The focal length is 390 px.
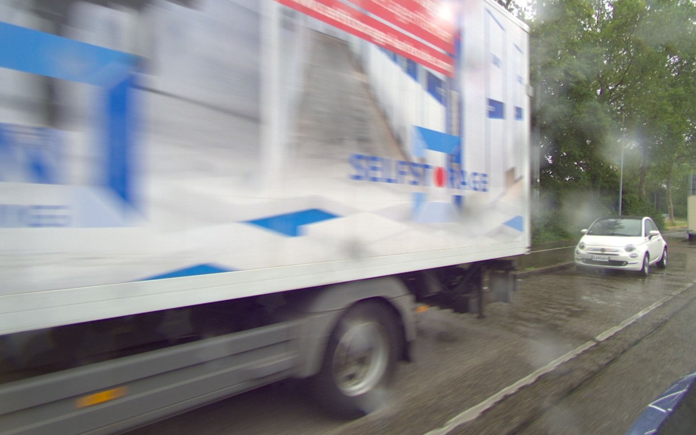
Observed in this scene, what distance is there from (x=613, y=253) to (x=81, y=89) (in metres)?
11.6

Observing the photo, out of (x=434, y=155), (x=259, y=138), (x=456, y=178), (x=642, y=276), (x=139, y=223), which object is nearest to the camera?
(x=139, y=223)

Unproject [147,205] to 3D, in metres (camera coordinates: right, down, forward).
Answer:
(-0.96, -0.05, 1.88)

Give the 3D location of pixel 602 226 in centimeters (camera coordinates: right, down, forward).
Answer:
(801, 28, 1232)

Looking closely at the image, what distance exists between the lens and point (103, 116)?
175 cm

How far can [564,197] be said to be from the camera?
70.7ft

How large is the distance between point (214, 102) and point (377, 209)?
139cm

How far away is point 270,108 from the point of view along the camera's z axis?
235 centimetres

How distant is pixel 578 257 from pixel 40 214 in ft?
37.8

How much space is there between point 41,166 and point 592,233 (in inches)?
484

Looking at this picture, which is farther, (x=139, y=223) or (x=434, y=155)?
(x=434, y=155)

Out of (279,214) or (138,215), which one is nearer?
(138,215)

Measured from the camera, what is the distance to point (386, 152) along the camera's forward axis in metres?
3.04

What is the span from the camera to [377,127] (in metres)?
2.98

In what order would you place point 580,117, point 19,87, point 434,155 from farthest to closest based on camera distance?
point 580,117
point 434,155
point 19,87

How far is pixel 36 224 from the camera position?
5.18ft

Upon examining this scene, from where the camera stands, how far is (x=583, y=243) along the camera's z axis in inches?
421

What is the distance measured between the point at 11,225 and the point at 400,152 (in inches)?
96.2

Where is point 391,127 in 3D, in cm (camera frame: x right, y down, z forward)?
(34, -68, 304)

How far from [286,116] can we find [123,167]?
979 millimetres

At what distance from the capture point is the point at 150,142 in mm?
1887

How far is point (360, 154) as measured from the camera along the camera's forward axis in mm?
2859

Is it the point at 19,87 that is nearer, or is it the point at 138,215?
the point at 19,87
